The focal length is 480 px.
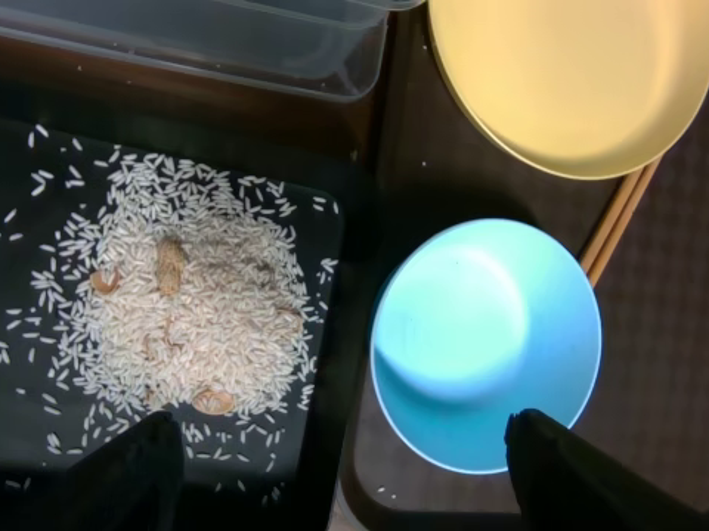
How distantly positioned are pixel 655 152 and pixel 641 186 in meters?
0.025

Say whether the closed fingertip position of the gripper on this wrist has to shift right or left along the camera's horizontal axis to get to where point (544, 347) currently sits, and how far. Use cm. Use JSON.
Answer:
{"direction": "right", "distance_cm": 10.7}

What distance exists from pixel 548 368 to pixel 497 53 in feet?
0.577

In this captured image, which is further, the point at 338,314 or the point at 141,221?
the point at 338,314

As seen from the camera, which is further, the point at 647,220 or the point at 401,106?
the point at 647,220

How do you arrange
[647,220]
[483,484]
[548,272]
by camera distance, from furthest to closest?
[647,220] > [483,484] > [548,272]

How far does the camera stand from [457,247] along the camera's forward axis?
255 millimetres

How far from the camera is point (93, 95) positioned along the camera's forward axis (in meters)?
0.219

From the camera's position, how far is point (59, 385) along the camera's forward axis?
0.716ft

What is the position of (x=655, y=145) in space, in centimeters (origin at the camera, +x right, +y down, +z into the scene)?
(17.4, -7.0, 28.2)

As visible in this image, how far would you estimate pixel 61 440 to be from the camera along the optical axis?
8.63 inches

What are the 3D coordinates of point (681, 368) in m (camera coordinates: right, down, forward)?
(0.211, 0.066, 0.313)

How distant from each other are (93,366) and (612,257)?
296 mm

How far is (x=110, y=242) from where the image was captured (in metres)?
0.222

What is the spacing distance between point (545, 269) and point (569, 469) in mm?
195

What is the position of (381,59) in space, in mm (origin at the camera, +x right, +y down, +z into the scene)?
(14, -107, 250)

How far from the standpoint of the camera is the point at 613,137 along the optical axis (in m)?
0.287

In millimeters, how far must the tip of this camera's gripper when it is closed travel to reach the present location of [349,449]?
173

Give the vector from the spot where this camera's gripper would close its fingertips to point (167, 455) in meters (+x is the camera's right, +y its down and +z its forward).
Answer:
(-0.032, 0.002, -0.006)

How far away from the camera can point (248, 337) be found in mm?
235

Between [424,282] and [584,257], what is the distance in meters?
0.105

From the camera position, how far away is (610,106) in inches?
11.35

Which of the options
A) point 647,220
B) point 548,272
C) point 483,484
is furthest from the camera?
point 647,220

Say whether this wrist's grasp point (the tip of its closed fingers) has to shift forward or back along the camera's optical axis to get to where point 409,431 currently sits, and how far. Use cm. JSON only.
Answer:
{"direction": "forward", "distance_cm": 13.5}

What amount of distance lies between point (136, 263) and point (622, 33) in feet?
1.000

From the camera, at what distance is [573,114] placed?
0.283 m
